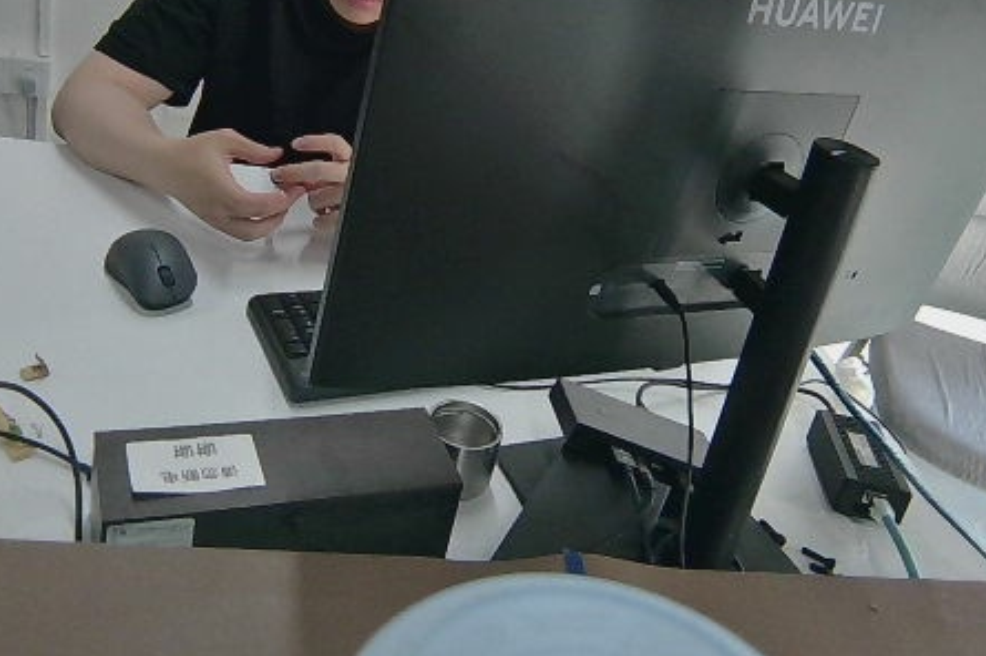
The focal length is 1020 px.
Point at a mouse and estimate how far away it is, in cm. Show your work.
Position in the image: (147, 258)
Edge pixels: (129, 292), (179, 242)
Size in pixels = √((179 − 129)² + (292 − 242)²) = 71 px
True size ≈ 6.4 cm
Distance from the camera = focal length × true size / size in pixels = 1020 × 6.4 / 71 = 91.9 cm
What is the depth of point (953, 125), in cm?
71.8
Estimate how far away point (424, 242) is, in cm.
58.8
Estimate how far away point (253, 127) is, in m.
1.283
